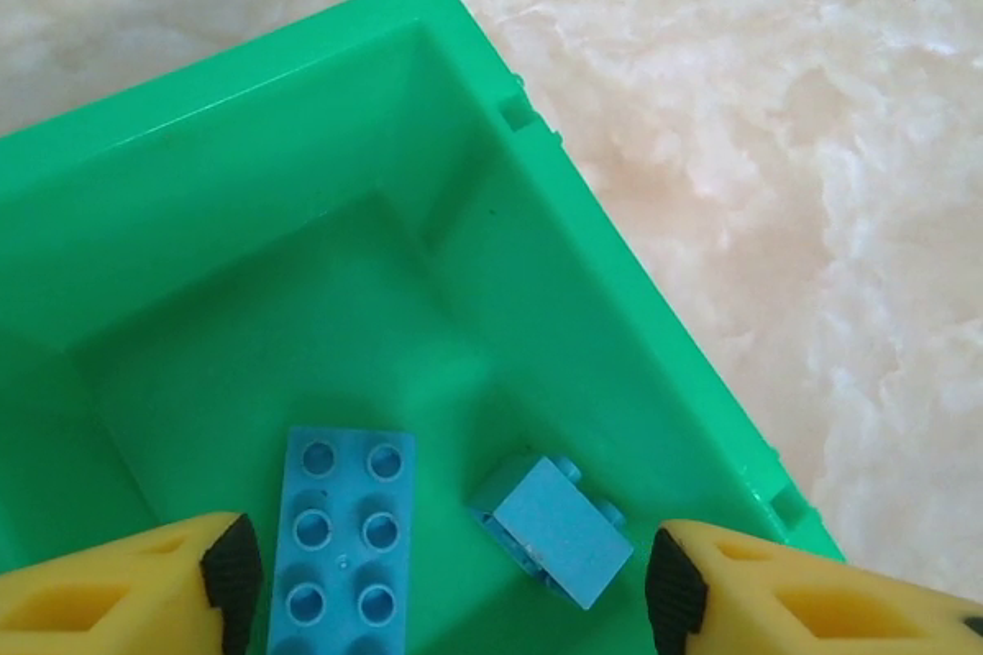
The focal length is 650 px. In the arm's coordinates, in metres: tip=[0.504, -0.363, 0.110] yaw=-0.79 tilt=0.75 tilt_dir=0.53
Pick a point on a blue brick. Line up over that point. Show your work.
Blue brick: at (343, 545)
Spot straight below the gripper: (391, 526)
Error right in the picture ≈ -0.011 m
Error up in the picture ≈ -0.004 m
Picture right, in the arm's axes = (cos(yaw), sin(yaw)) = (cos(-0.79), sin(-0.79)) = (0.704, -0.710)
Picture up, in the arm's axes = (-sin(yaw), cos(yaw)) = (0.710, 0.704)
Move = error right · picture right + error up · picture up = -0.011 · (0.704, -0.710) + (-0.004) · (0.710, 0.704) = (-0.011, 0.005) m
New position = tip + move = (0.504, -0.363) + (-0.011, 0.005) = (0.493, -0.358) m
Distance to move = √((-0.011)² + 0.005²) = 0.012 m
Lined up to begin with (within 0.02 m)? 0.012 < 0.02, so yes
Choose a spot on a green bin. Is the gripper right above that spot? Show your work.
Green bin: at (332, 225)
Spot straight below the gripper: (391, 526)
Error right in the picture ≈ -0.017 m
Error up in the picture ≈ 0.083 m
Picture right, in the arm's axes = (cos(yaw), sin(yaw)) = (cos(-0.79), sin(-0.79)) = (0.704, -0.710)
Picture up, in the arm's axes = (-sin(yaw), cos(yaw)) = (0.710, 0.704)
Move = error right · picture right + error up · picture up = -0.017 · (0.704, -0.710) + 0.083 · (0.710, 0.704) = (0.047, 0.071) m
New position = tip + move = (0.504, -0.363) + (0.047, 0.071) = (0.551, -0.292) m
Distance to move = √(0.047² + 0.071²) = 0.085 m
Lined up (within 0.02 m)? 0.085 ≥ 0.02, so no
